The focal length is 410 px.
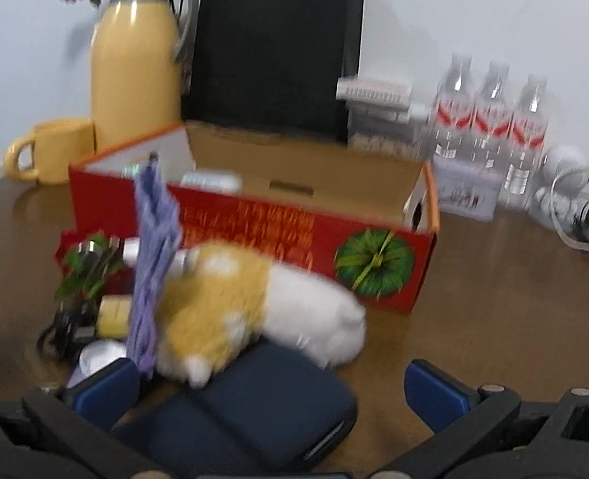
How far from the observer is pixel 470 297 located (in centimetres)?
34.5

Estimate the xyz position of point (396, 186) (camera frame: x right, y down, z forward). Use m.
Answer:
(0.127, -0.067, 0.495)

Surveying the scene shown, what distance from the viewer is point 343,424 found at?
18.5 centimetres

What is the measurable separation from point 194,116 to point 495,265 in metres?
0.513

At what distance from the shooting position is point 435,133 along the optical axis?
1.939 feet

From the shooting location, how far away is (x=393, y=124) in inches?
21.11

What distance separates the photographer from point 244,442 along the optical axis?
6.27 inches

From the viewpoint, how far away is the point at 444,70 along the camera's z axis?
59.9cm

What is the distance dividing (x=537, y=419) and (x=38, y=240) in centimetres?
42.1

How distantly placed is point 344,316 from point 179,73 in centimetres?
47.8

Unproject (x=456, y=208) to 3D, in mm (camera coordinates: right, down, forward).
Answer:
(228, -45, 543)

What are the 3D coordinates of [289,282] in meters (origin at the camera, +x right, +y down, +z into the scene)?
(-0.003, 0.026, 0.242)

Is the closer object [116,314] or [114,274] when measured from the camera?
[116,314]

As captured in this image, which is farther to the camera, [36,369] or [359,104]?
[359,104]

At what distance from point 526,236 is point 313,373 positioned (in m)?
0.438

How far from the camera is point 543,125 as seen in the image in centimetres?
53.0

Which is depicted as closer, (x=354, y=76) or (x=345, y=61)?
(x=345, y=61)

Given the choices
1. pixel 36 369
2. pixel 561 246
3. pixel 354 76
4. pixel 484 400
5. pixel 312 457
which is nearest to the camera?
pixel 484 400

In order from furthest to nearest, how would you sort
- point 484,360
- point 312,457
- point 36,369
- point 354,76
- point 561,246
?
1. point 354,76
2. point 561,246
3. point 484,360
4. point 36,369
5. point 312,457

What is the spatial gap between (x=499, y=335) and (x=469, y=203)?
0.923ft

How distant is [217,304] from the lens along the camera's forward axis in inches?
8.18

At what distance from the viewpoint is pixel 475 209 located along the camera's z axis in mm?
535

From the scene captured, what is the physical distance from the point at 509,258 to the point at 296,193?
0.278m
